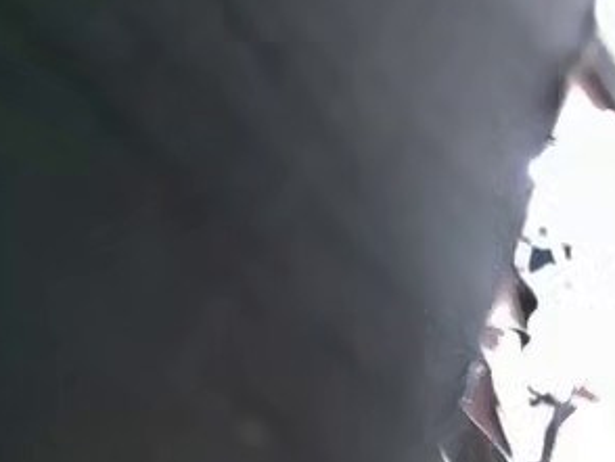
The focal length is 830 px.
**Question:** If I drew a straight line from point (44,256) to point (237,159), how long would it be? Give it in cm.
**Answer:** 1.7

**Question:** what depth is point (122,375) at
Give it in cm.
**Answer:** 5.6

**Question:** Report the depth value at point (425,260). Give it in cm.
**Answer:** 7.1

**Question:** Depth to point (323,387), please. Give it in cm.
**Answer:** 6.2

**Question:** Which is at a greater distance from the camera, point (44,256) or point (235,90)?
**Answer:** point (235,90)

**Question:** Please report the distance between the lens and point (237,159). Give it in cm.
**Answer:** 6.1

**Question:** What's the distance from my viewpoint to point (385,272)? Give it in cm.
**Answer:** 6.7

